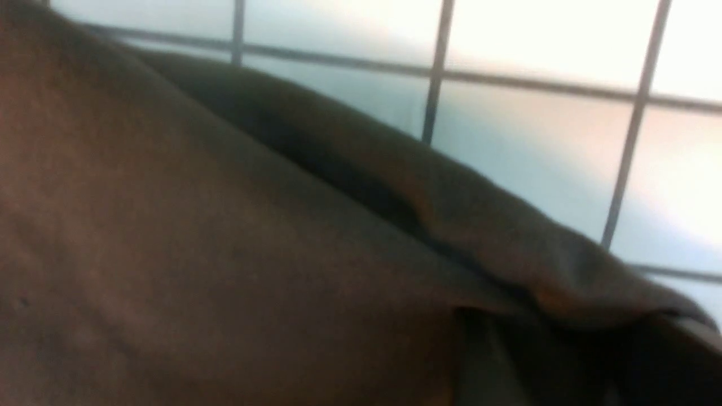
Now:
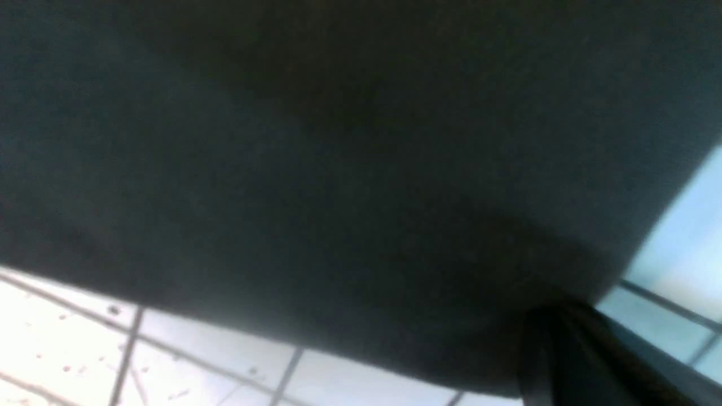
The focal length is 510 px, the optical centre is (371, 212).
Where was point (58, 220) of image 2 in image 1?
out of view
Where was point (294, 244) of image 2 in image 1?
out of view
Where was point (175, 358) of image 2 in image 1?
out of view
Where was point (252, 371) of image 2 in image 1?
out of view
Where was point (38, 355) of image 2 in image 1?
out of view
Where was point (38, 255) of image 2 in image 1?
out of view
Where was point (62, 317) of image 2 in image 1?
out of view
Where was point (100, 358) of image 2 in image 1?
out of view
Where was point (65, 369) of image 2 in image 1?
out of view
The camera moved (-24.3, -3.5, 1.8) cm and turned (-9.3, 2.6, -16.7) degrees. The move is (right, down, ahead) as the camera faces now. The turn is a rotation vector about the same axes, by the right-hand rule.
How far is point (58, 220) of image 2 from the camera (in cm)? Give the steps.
Match in image 1: out of view, so can't triangulate
Depth ≈ 13.1 cm
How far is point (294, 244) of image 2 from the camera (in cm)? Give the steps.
Match in image 1: out of view, so can't triangulate
Depth ≈ 12.4 cm
